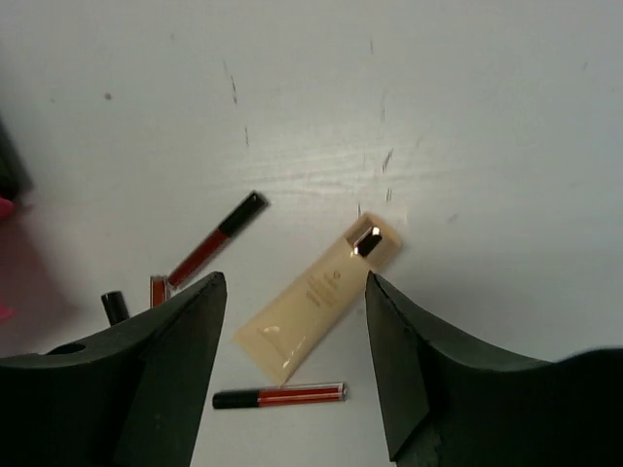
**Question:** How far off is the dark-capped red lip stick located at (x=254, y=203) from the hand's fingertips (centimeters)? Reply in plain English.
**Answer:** The separation between the fingertips and the dark-capped red lip stick located at (x=254, y=203) measures 14.2 centimeters.

